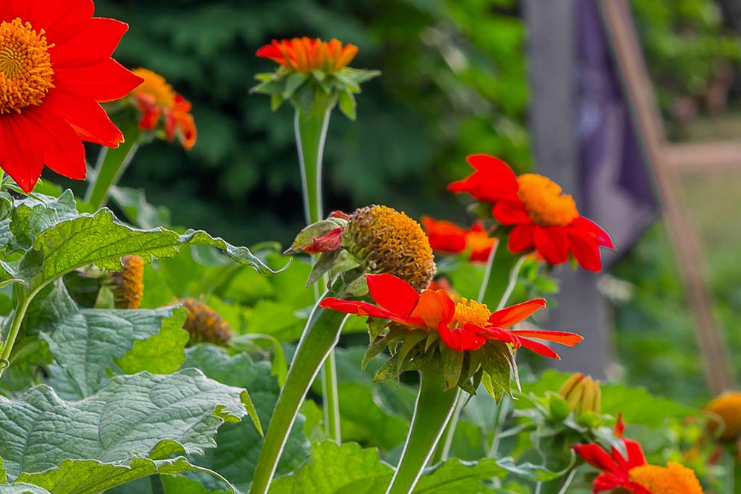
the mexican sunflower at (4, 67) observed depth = 48 cm
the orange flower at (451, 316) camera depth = 50 cm
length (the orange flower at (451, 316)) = 7 cm
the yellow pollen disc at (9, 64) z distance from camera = 48 cm
